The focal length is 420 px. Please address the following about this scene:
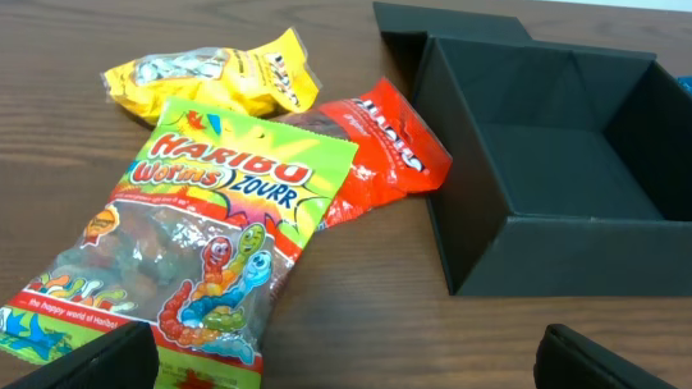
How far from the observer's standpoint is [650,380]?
0.066 m

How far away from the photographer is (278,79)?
0.330 m

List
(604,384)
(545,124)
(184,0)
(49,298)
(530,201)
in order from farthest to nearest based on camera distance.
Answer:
(184,0) > (545,124) > (530,201) > (49,298) > (604,384)

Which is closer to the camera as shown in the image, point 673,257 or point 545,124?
point 673,257

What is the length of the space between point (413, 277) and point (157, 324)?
150mm

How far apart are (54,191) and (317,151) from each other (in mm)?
176

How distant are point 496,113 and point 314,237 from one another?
21.2cm

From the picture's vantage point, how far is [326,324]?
234mm

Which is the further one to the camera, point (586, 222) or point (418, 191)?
point (418, 191)

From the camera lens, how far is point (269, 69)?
0.334 meters

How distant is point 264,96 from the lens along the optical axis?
312 millimetres

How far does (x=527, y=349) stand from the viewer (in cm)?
24.0

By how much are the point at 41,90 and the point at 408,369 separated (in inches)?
13.86

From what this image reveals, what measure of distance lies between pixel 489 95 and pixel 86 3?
0.426 m

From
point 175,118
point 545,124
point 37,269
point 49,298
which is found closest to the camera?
point 49,298

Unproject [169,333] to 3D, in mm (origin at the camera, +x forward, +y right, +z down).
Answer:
(189, -81, 64)

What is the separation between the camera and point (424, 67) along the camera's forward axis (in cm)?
33.5

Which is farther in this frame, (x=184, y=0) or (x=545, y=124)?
(x=184, y=0)

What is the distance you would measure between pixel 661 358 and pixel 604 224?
0.110 metres

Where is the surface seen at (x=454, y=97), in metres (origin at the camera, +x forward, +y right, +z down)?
(0.277, 0.072, -0.064)

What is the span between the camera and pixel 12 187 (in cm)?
26.6

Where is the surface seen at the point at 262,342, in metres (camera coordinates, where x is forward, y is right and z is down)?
(0.222, -0.045, 0.079)

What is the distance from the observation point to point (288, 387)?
20.8 cm
